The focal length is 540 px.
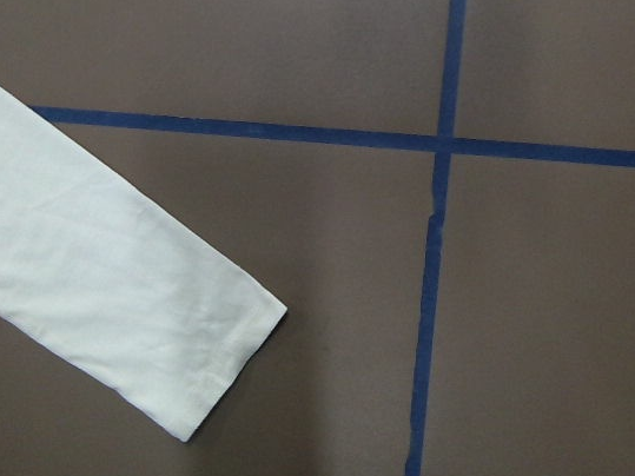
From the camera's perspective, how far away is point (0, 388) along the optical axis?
37.7cm

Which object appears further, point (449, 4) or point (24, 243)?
point (24, 243)

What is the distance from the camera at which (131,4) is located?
0.350 metres

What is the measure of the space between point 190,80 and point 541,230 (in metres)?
0.242

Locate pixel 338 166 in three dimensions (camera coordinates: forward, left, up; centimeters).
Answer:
(34.5, -1.4, 4.5)

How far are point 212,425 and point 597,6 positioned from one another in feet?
1.177

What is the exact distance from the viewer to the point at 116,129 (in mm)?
358

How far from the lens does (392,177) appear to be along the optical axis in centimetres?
34.3

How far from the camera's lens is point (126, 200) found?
0.359m

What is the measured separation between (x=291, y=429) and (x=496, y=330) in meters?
0.146

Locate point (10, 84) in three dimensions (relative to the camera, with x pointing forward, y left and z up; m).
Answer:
(0.362, 0.207, 0.103)

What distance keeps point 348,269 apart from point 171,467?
7.02 inches

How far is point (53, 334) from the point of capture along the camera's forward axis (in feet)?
1.207

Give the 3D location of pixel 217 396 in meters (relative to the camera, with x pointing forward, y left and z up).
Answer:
(0.359, 0.065, -0.103)

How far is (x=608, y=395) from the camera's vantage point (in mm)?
340

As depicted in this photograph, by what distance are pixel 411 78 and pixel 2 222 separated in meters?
0.288

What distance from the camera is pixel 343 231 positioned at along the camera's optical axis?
348mm

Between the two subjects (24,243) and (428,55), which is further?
(24,243)

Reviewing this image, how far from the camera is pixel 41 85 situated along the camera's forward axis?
360mm

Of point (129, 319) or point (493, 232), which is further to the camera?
point (129, 319)

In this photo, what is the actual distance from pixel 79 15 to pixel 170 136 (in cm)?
10.0
